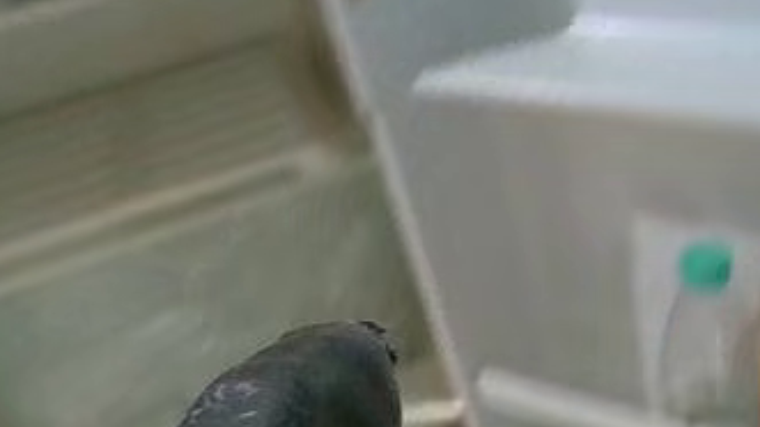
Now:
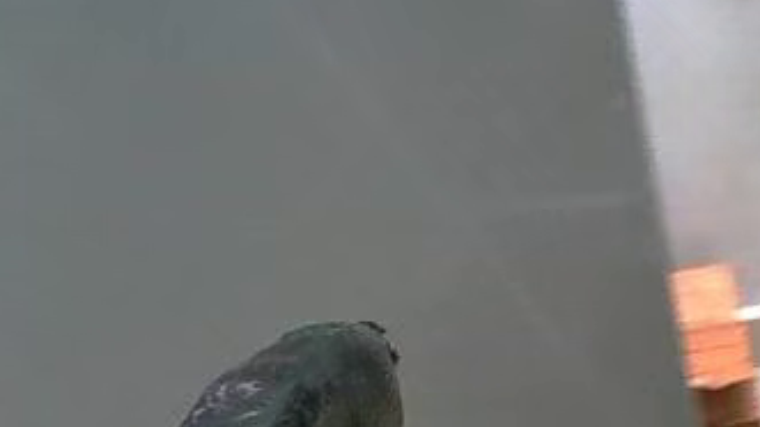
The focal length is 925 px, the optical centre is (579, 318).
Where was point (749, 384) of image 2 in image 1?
hidden
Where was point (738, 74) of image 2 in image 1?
hidden
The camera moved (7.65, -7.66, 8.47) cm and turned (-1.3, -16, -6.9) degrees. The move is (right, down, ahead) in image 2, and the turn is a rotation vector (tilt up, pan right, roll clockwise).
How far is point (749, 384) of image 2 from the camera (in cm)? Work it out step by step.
Same point in image 1: hidden, so can't triangulate
Depth ≈ 93.9 cm
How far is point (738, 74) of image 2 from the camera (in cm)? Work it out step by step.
Same point in image 1: hidden, so can't triangulate
Depth ≈ 97.4 cm
